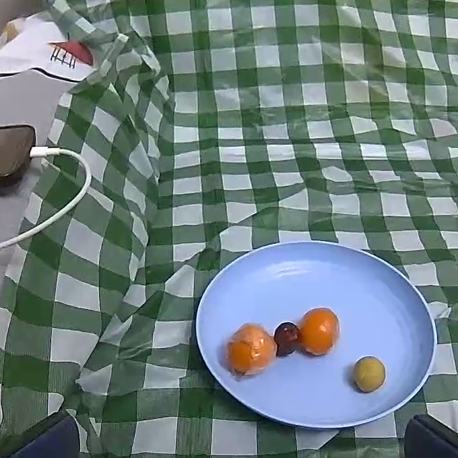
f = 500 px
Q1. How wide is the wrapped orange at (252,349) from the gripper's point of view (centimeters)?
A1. about 4.2 centimeters

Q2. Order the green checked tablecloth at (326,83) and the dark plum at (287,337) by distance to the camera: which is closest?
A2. the dark plum

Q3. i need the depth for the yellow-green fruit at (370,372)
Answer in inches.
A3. about 14.9 inches

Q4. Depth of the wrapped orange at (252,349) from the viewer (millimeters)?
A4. about 381 millimeters

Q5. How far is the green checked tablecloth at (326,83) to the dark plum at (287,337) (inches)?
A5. about 17.1 inches

